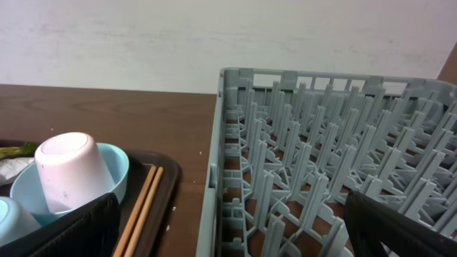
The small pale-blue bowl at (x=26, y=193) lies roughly 27.5 centimeters from the fingertips.
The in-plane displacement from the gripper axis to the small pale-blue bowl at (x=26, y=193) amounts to 22.2 centimeters left and 10.0 centimeters down.
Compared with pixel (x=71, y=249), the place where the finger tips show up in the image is higher.
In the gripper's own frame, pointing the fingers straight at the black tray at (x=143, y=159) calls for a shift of 13.3 centimeters left and 12.8 centimeters down.
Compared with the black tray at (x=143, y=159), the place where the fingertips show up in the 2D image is lower.
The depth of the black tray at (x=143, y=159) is 36.7 centimeters.
